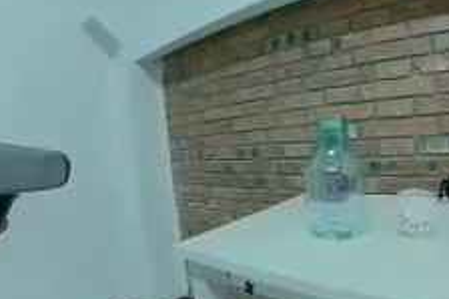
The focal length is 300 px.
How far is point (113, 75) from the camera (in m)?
1.510
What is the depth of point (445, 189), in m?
0.711
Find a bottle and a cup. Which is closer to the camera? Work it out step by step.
Bottle: pixel (337, 179), depth ≈ 56.6 cm
Cup: pixel (417, 207), depth ≈ 49.2 cm
Depths: 49.2 < 56.6
Closer to the camera: cup
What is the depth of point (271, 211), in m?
0.851
